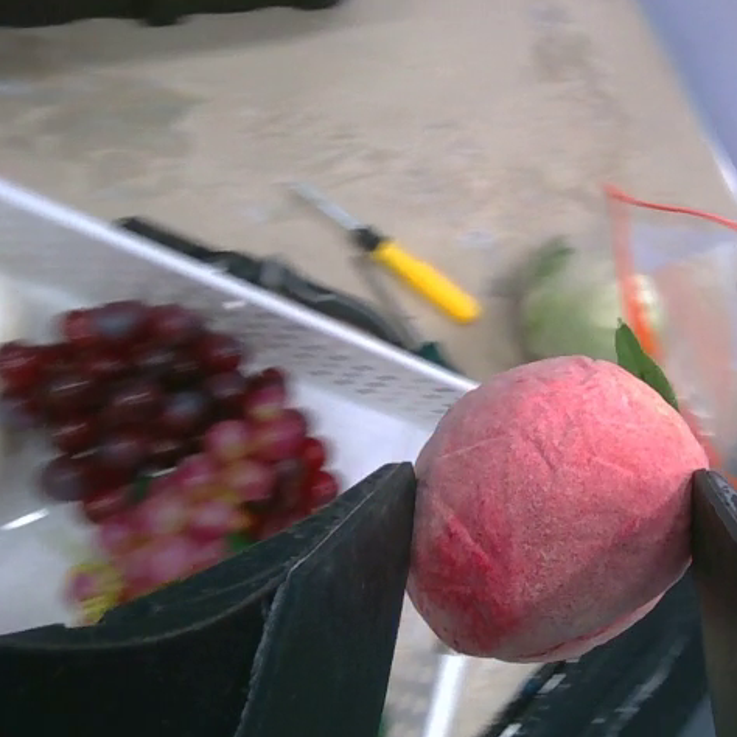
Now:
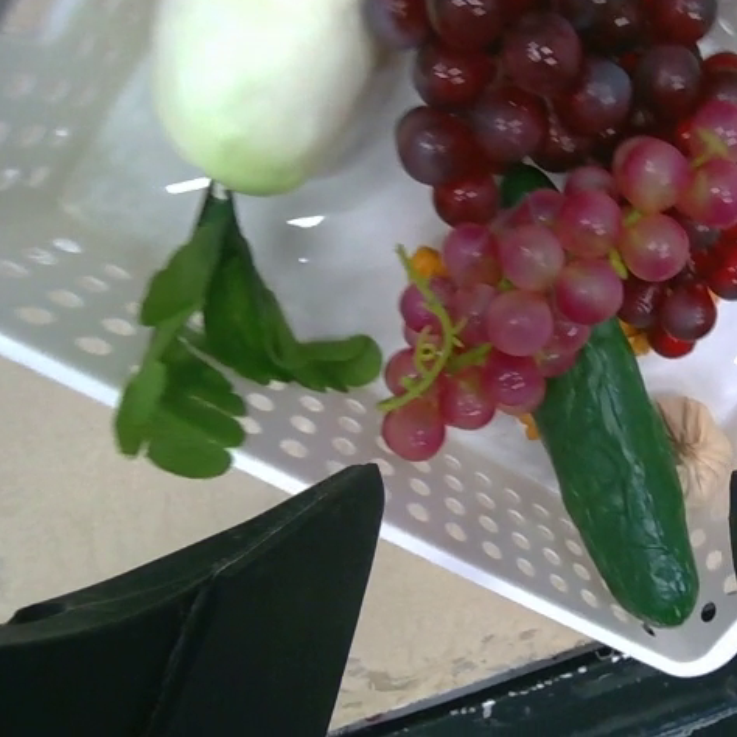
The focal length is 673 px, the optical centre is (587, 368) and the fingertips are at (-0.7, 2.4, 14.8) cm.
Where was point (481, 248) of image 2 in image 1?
[126, 528]
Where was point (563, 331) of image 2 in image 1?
[198, 548]
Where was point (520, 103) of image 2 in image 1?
[123, 433]
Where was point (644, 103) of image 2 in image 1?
[214, 408]
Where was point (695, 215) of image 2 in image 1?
[264, 453]
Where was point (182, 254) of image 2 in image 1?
out of view
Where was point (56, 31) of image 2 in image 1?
out of view
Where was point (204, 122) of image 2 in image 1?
out of view
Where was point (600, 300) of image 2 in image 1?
[218, 522]
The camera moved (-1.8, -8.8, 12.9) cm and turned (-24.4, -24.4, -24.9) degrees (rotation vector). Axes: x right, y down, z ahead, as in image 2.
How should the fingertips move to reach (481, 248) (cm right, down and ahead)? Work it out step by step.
Same point in image 1: (126, 528)
Lens distortion: small
Corrected for the turn = (126, 528) rotated by (24.4, 24.4, 24.9) degrees = (492, 113)
Parallax in y = 113 − 248 = -135 px
Pixels from centre = 113 − 368 = -255 px
Depth = (focal length × move down − pixels from centre × move ahead) / parallax = (673 × (-8.8) − (-255) × 12.9) / (-135) = (-5922.4 − (-3289.5)) / (-135) = -2632.9 / (-135) = 19.5 cm
Right of the camera = (x − centre x) × depth / focal length = (481 − 587) × 19.5 / 673 = -3.1 cm
Down from the camera = (y − centre y) × depth / focal length = (248 − 368) × 19.5 / 673 = -3.5 cm
From the fingertips = (right, down, depth) − fingertips = (-3.1, -3.5, 19.5) − (-0.7, 2.4, 14.8) = (-2.4, -5.9, 4.7) cm
Is that point where the fingertips would close? no
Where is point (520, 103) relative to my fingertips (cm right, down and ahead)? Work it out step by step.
Same point in image 1: (123, 433)
Lens distortion: small
Corrected for the turn = (123, 433) rotated by (24.4, 24.4, 24.9) degrees = (511, 24)
Parallax in y = 24 − 103 = -79 px
Pixels from centre = 24 − 368 = -344 px
Depth = (focal length × move down − pixels from centre × move ahead) / parallax = (673 × (-8.8) − (-344) × 12.9) / (-79) = (-5922.4 − (-4437.6)) / (-79) = -1484.8 / (-79) = 18.8 cm
Right of the camera = (x − centre x) × depth / focal length = (520 − 587) × 18.8 / 673 = -1.9 cm
Down from the camera = (y − centre y) × depth / focal length = (103 − 368) × 18.8 / 673 = -7.4 cm
From the fingertips = (right, down, depth) − fingertips = (-1.9, -7.4, 18.8) − (-0.7, 2.4, 14.8) = (-1.2, -9.8, 4.0) cm
Is that point where the fingertips would close? no
